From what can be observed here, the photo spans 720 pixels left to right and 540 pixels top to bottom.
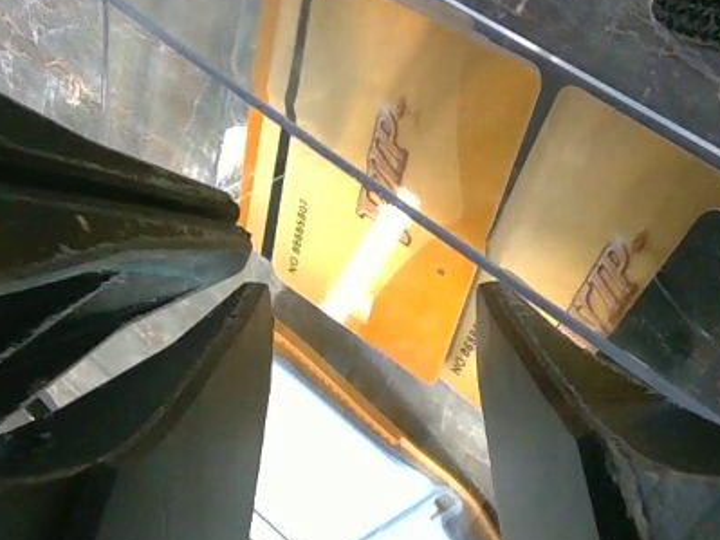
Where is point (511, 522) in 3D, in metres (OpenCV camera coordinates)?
(0.021, 0.035, 0.111)

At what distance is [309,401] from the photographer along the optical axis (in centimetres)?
23.3

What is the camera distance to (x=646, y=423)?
3.19 inches

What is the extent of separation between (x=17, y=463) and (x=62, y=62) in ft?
0.712

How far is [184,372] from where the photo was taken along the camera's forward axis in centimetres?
9.9

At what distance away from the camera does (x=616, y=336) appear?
0.521 ft

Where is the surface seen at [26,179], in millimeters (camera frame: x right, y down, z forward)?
(-49, -13, 115)

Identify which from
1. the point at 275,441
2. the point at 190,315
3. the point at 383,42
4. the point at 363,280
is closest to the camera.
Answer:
the point at 383,42

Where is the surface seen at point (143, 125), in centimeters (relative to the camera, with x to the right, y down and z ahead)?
(-6.7, -4.5, 24.0)

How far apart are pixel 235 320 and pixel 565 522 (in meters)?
0.060

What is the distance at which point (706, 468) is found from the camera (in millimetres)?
64

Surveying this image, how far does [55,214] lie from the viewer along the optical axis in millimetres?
113

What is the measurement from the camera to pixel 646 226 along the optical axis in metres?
0.146

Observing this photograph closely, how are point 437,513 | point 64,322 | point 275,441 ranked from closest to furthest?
point 64,322 → point 437,513 → point 275,441

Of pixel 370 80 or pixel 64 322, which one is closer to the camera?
pixel 64 322

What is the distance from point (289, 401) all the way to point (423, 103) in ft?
0.361

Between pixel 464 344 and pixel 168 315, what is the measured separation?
0.134 meters

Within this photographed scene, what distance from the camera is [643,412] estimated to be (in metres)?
0.085

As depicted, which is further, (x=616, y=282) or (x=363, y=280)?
(x=363, y=280)

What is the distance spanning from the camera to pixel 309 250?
0.656ft

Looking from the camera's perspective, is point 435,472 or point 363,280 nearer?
point 363,280

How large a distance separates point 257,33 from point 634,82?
92 mm

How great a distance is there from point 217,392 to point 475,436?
12.6 cm
